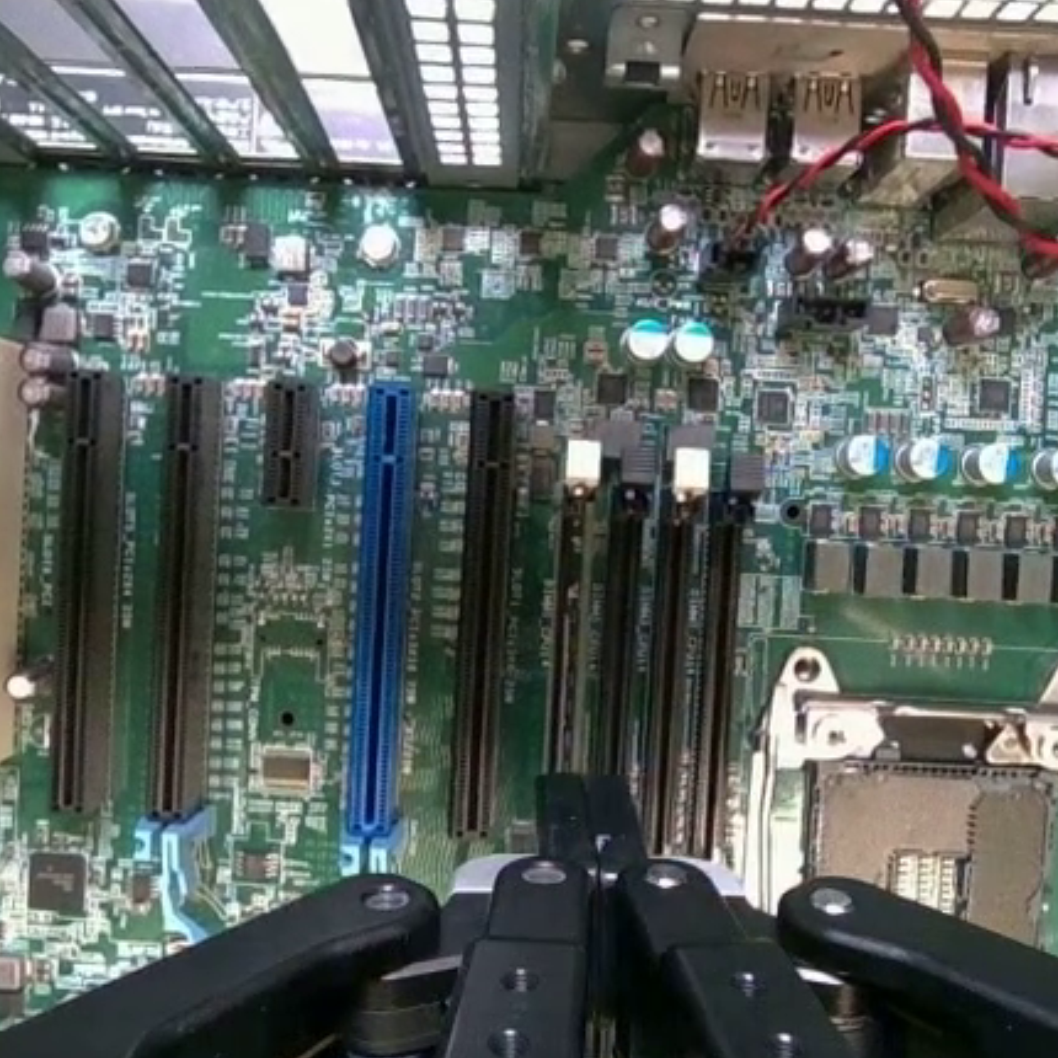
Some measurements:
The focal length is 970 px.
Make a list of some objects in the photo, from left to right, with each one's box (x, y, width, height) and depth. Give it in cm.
- silver cylindrical capacitor: [2, 251, 57, 47]; 19.2 cm
- black PCIe slot: [49, 372, 76, 440]; 19.8 cm
- black PCIe slot: [148, 376, 73, 441]; 19.4 cm
- black RAM slot: [261, 379, 59, 130]; 19.3 cm
- blue PCIe slot: [344, 384, 72, 462]; 19.5 cm
- black PCIe slot: [450, 391, 67, 446]; 19.4 cm
- black PCIe slot: [640, 495, 56, 359]; 19.9 cm
- silver cylindrical capacitor: [785, 226, 52, 52]; 18.9 cm
- silver cylindrical capacitor: [960, 443, 59, 44]; 19.3 cm

